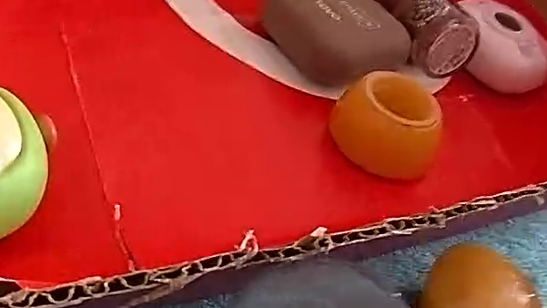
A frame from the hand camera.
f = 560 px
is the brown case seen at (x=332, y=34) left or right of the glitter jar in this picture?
left
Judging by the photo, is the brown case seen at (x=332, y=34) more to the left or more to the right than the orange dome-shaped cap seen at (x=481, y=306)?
left
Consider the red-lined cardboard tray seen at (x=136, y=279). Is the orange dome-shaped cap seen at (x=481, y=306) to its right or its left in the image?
right
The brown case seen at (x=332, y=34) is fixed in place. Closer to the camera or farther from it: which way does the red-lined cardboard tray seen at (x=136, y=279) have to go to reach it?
farther
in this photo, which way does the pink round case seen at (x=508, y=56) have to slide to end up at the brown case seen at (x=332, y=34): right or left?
left
